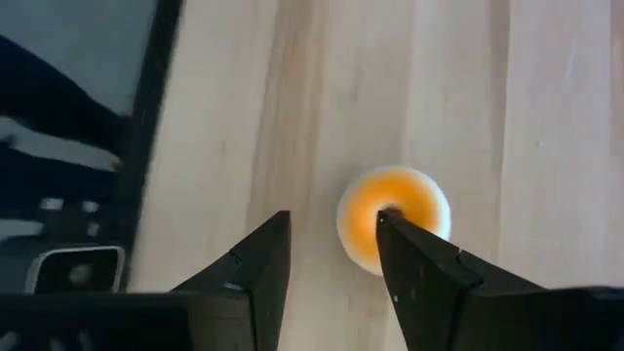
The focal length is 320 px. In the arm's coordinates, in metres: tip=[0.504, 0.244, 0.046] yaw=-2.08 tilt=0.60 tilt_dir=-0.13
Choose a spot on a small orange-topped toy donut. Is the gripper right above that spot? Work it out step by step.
Small orange-topped toy donut: pixel (414, 197)
Where the gripper would land: (350, 230)
Gap right in the image ≈ 0.026 m
Gap up in the image ≈ 0.013 m
Image right, in the arm's axes = (cos(yaw), sin(yaw)) = (cos(-2.08), sin(-2.08)) = (-0.487, -0.873)
Image up, in the arm's axes = (-sin(yaw), cos(yaw)) = (0.873, -0.487)
Move = gap right × image right + gap up × image up = 0.026 × (-0.487, -0.873) + 0.013 × (0.873, -0.487) = (-0.001, -0.029) m
Goal = tip + move = (0.504, 0.244) + (-0.001, -0.029) = (0.503, 0.215) m
Distance to move = √((-0.001)² + (-0.029)²) = 0.029 m
Lined up (within 0.02 m)? 0.029 ≥ 0.02, so no
